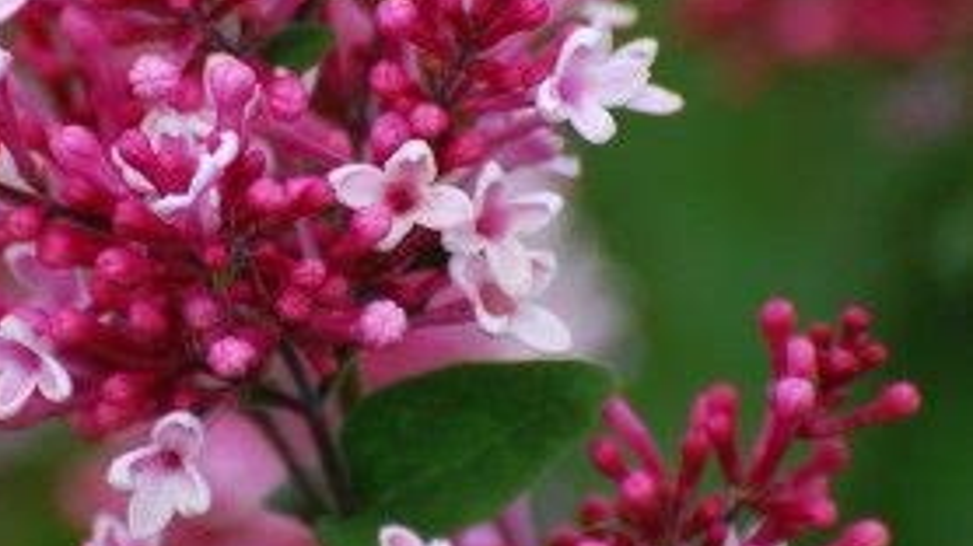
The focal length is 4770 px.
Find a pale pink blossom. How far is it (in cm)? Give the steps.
Position in the image: (404, 194)
Edge pixels: (330, 176), (470, 208)
Span in pixels = √((470 − 330)² + (208 − 176)²) = 144 px
True span ≈ 1.3 cm
Distance = focal length × true span / span in pixels = 4770 × 1.3 / 144 = 43.1 cm
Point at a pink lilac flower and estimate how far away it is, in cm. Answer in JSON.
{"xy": [194, 12], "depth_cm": 43.4}
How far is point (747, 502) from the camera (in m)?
0.435
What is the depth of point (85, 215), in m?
0.433
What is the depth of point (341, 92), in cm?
44.8
